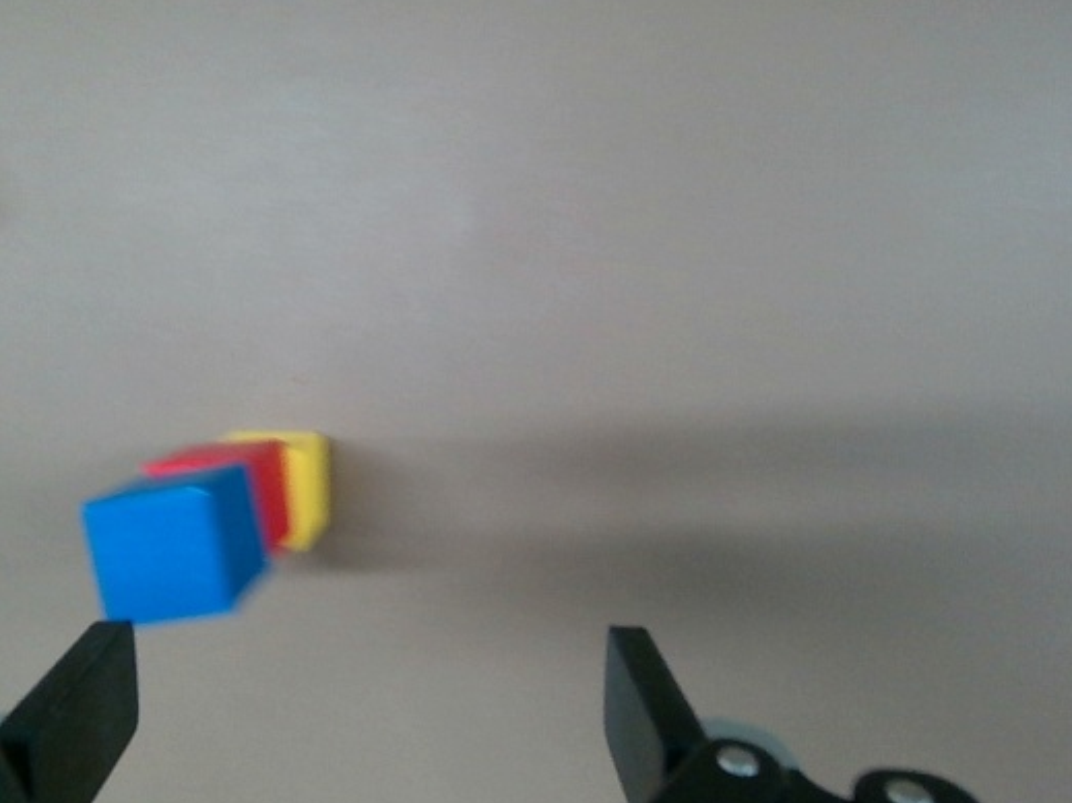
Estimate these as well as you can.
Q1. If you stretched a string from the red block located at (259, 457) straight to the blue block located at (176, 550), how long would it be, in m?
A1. Approx. 0.068 m.

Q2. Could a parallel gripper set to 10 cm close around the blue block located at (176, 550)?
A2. Yes.

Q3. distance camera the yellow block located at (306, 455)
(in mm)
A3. Approx. 398 mm.

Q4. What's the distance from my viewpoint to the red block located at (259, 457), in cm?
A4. Approx. 34.8 cm.

